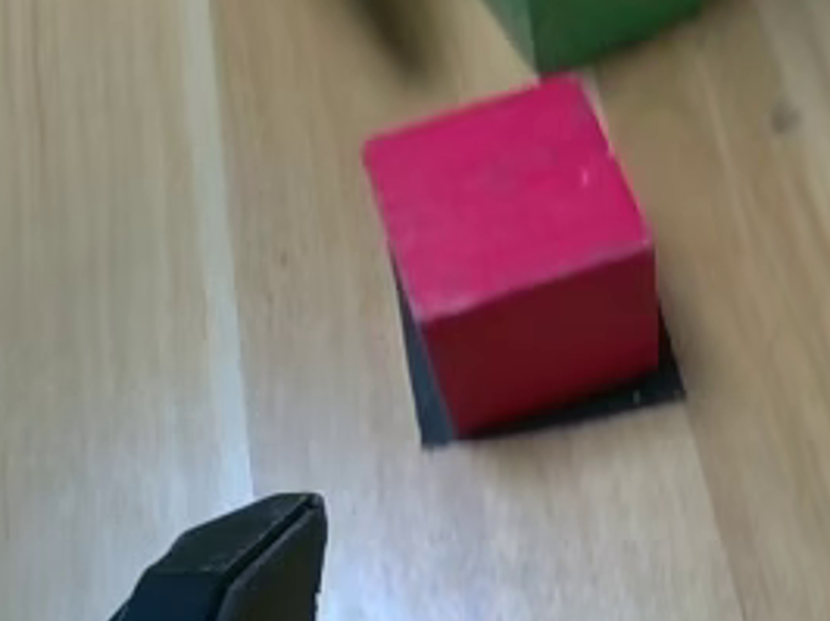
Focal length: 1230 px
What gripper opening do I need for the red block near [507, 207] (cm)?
4.0 centimeters
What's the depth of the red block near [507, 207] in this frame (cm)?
19.8 centimeters
